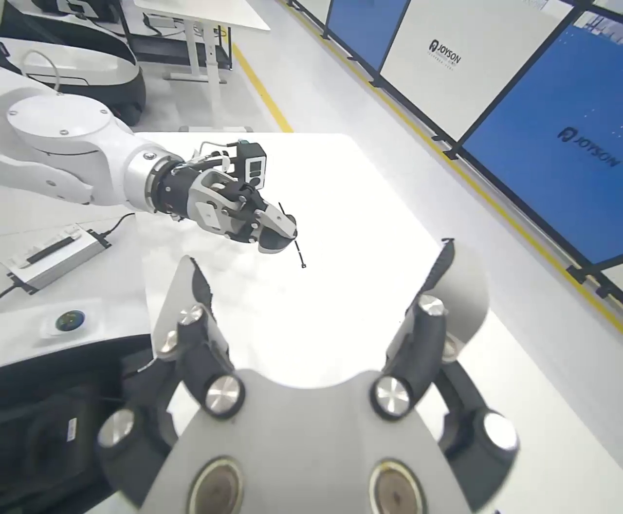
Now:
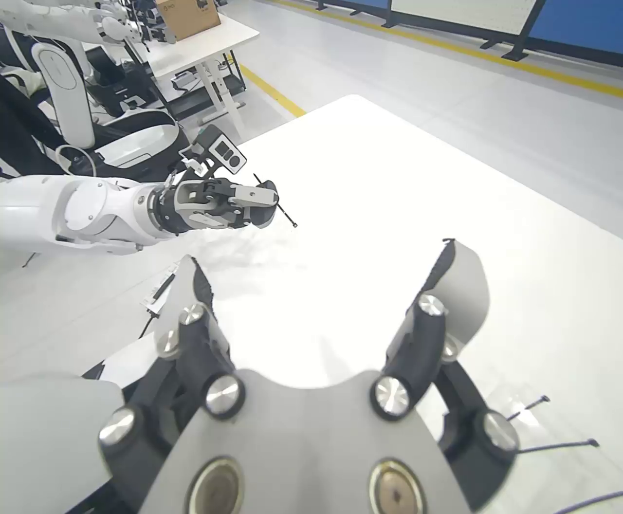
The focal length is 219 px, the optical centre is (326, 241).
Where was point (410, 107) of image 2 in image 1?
[376, 159]
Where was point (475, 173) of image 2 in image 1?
[425, 243]
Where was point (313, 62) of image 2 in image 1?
[305, 80]
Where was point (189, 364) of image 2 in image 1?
on the gripper
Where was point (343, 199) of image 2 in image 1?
[321, 229]
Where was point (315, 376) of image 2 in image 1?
hidden
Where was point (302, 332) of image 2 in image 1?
[256, 355]
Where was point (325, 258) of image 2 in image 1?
[294, 282]
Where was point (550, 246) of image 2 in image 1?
hidden
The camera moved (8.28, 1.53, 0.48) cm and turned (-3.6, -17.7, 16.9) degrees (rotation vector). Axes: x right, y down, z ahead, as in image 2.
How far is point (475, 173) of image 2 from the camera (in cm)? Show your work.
Match in image 1: (425, 243)
Lens distortion: small
With the camera's turn undone = (425, 243) rotated by (3.6, 17.7, -16.9) degrees = (516, 181)
Shift in x = 516 - 475 = 41 px
Pixels from centre = 516 - 326 = 190 px
Depth = (focal length * move right - pixels from centre * move ahead) / shift = (219 * 8.28 - 190 * 0.48) / 41 = (1813.32 - 91.2) / 41 = 1722.12 / 41 = 42.0 cm
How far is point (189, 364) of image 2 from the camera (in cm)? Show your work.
Match in image 1: it moves with the camera, so can't triangulate
Depth: about 6.8 cm
